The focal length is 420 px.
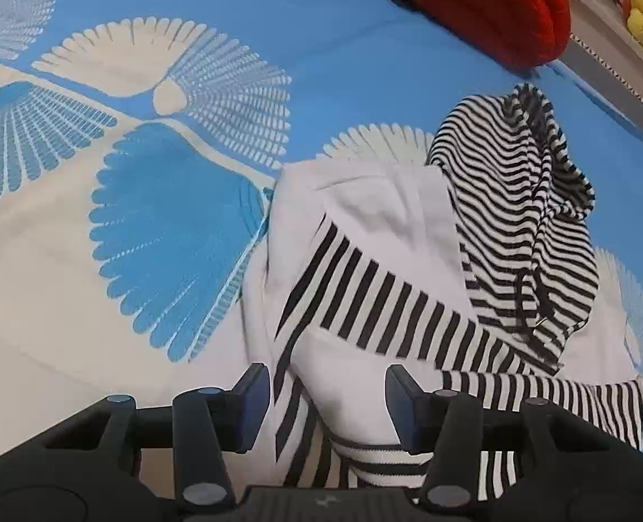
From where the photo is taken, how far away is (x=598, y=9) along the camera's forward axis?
795 millimetres

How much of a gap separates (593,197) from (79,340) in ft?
1.828

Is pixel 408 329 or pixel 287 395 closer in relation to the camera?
pixel 287 395

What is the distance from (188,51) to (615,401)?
58.9 centimetres

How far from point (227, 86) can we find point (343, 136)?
0.120 meters

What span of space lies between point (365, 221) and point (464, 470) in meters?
0.288

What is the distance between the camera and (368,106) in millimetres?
422

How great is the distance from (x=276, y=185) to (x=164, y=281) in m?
0.121

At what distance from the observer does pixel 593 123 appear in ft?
2.168

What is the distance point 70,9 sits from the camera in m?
0.344

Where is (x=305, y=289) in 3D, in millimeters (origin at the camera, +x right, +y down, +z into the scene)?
(-11, 20, 294)

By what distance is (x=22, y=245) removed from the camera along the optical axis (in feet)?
0.772

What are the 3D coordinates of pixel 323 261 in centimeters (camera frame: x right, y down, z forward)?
(0.1, 0.0, 31.1)

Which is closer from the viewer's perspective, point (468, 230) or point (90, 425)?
point (90, 425)

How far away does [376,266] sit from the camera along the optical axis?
33.0 cm

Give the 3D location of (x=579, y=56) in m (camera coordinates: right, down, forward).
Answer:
(0.637, -0.515, 0.807)

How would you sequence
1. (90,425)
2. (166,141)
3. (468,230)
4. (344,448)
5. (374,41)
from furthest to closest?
(374,41) → (468,230) → (166,141) → (344,448) → (90,425)

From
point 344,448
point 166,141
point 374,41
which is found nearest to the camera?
point 344,448

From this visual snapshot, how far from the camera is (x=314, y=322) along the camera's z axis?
289mm

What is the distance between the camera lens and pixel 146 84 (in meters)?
0.334

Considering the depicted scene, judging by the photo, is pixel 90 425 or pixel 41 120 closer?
pixel 90 425

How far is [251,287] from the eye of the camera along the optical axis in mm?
285

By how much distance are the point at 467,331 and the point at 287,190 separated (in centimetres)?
18.6
